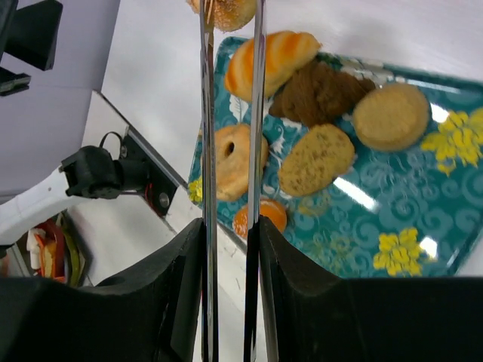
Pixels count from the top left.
width check, the bread at x=322, y=154 vs 1 inch: is it wider
Answer yes or no.
=> Yes
What's the depth of the teal tray in this frame?
=> 12.1 inches
Based on this photo, what's the distance between the teal tray at x=401, y=215 and the bread at x=322, y=154?
=> 4.0 inches
